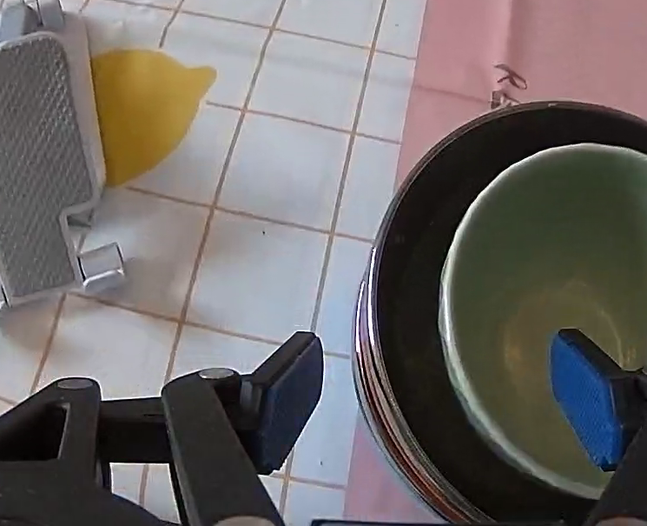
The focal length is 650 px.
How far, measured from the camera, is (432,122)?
0.29 m

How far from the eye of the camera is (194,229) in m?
0.26

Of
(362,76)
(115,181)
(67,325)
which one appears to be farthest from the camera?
(362,76)

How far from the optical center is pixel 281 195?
0.27 m

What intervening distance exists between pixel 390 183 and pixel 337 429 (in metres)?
0.11

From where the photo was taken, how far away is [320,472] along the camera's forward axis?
0.743ft

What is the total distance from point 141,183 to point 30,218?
5.4 centimetres

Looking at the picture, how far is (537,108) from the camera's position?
6.64 inches

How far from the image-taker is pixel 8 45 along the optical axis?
211 millimetres

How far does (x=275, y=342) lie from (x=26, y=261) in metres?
0.10

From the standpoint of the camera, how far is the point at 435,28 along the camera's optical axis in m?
0.31

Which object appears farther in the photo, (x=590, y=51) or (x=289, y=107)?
(x=590, y=51)

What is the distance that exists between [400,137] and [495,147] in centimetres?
11.9

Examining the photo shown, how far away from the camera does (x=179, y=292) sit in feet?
0.82

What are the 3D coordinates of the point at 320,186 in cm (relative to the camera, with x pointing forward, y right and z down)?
(27.1, -0.1, -3.2)

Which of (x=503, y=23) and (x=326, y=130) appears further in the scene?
(x=503, y=23)

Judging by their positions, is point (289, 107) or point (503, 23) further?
point (503, 23)

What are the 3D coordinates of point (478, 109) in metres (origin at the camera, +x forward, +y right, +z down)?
(0.291, 0.072, -0.072)

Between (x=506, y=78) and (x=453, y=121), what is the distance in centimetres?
4.0

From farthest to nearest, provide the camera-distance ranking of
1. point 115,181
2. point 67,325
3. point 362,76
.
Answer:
point 362,76 > point 115,181 > point 67,325

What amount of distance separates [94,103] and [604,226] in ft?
0.71

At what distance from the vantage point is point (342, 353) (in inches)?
9.63

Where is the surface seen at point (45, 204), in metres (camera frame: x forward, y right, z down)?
(0.228, -0.105, -0.019)
